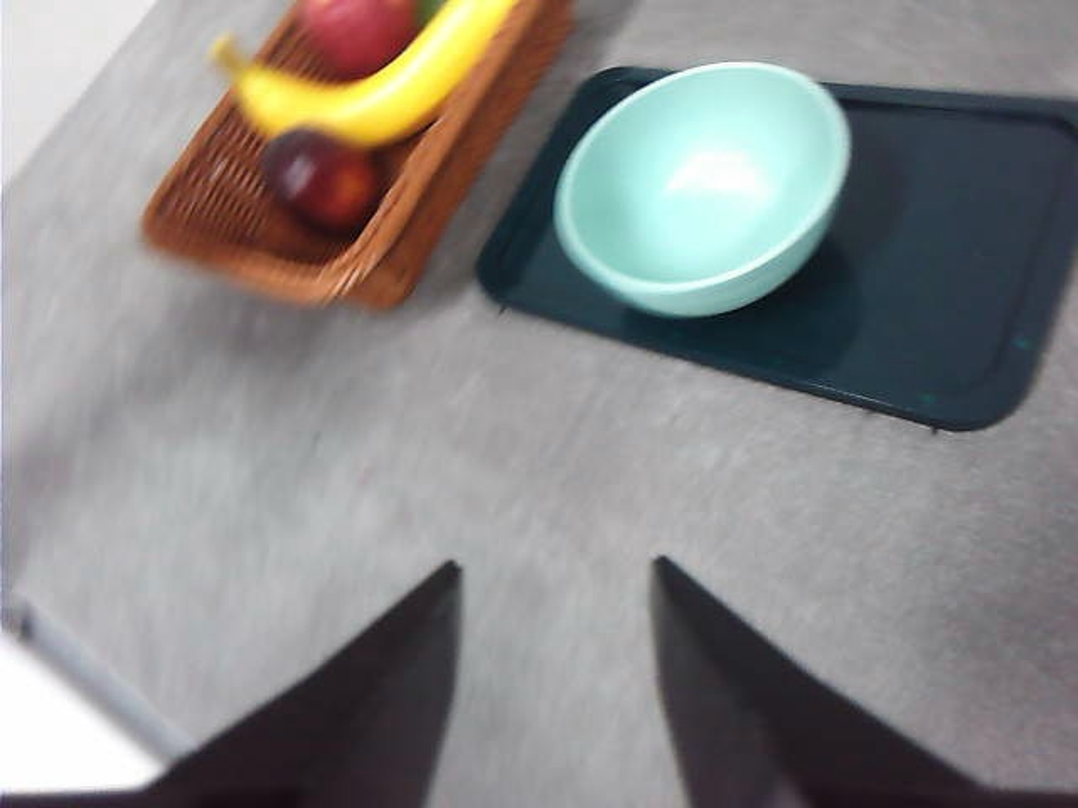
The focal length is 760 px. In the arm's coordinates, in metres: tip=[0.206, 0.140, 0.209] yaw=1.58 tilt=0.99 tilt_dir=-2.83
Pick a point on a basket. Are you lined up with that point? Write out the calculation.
Basket: pixel (405, 217)
Where the gripper would land if lowered vertically: (772, 741)
Error right in the picture ≈ -0.134 m
Error up in the picture ≈ 0.240 m
Picture right, in the arm's axes = (cos(yaw), sin(yaw)) = (cos(1.58), sin(1.58)) = (-0.009, 1.000)
Picture up, in the arm's axes = (-sin(yaw), cos(yaw)) = (-1.000, -0.009)
Move = error right × picture right + error up × picture up = -0.134 × (-0.009, 1.000) + 0.240 × (-1.000, -0.009) = (-0.239, -0.136) m
Target = tip + move = (0.206, 0.140) + (-0.239, -0.136) = (-0.033, 0.004) m
Length of the move = √((-0.239)² + (-0.136)²) = 0.275 m
Lined up (within 0.02 m)? 0.275 ≥ 0.02, so no
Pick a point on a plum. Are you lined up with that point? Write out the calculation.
Plum: pixel (317, 179)
Where the gripper would land if lowered vertically: (772, 741)
Error right in the picture ≈ -0.192 m
Error up in the picture ≈ 0.286 m
Picture right, in the arm's axes = (cos(yaw), sin(yaw)) = (cos(1.58), sin(1.58)) = (-0.009, 1.000)
Picture up, in the arm's axes = (-sin(yaw), cos(yaw)) = (-1.000, -0.009)
Move = error right × picture right + error up × picture up = -0.192 × (-0.009, 1.000) + 0.286 × (-1.000, -0.009) = (-0.284, -0.195) m
Target = tip + move = (0.206, 0.140) + (-0.284, -0.195) = (-0.078, -0.055) m
Length of the move = √((-0.284)² + (-0.195)²) = 0.345 m
Lined up (within 0.02 m)? 0.345 ≥ 0.02, so no
